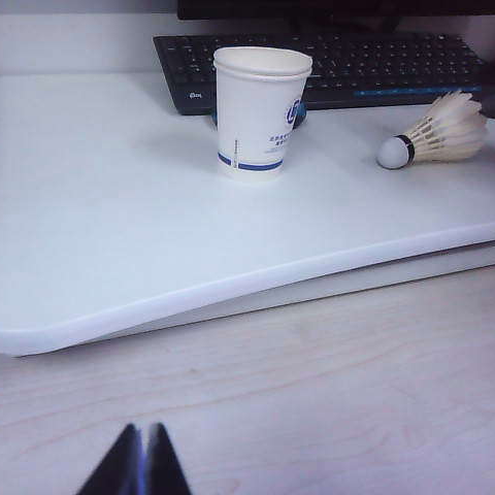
The cup: still ahead of the fingertips after they advance 150 millimeters in the direction they face? -> yes
Measure how far the cup sits above or below the gripper's centerline in the wrist view. -> 23 millimeters up
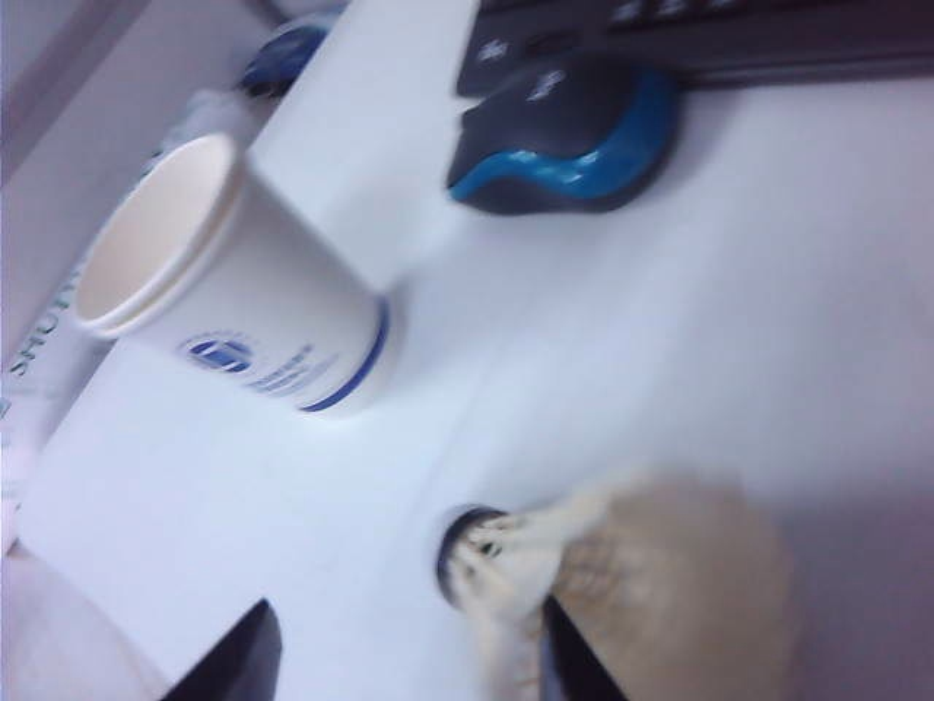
The cup: still ahead of the fingertips after they advance 200 millimeters in the direction they face? -> no
Measure how far the cup sits above or below the gripper's centerline in the wrist view. -> 4 millimeters up
